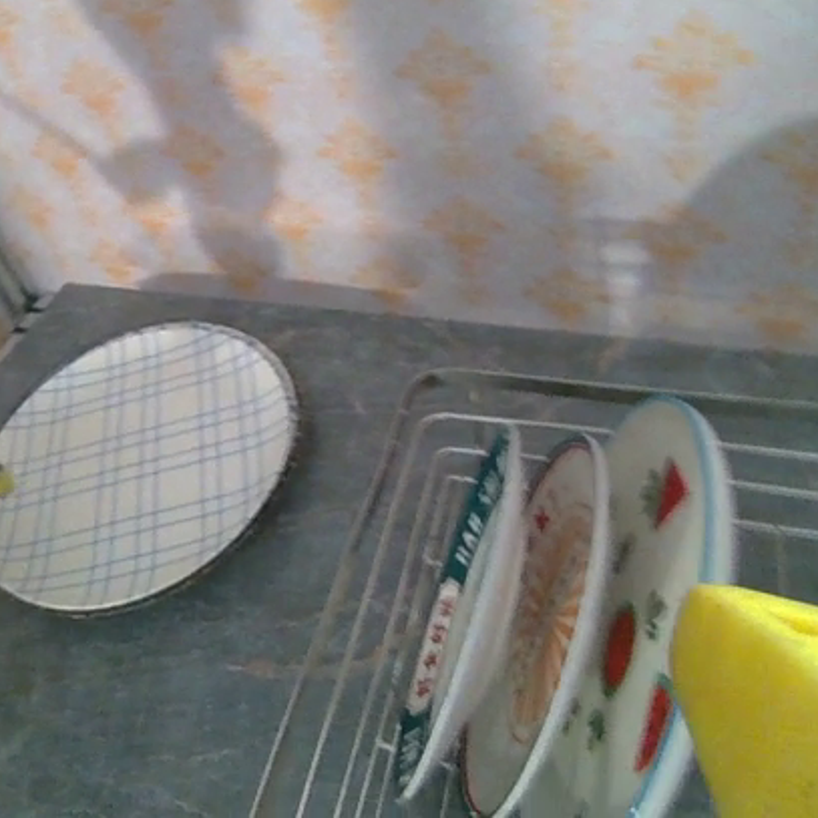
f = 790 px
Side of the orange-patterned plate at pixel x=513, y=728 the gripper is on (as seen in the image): left
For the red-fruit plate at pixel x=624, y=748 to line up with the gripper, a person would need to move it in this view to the left.
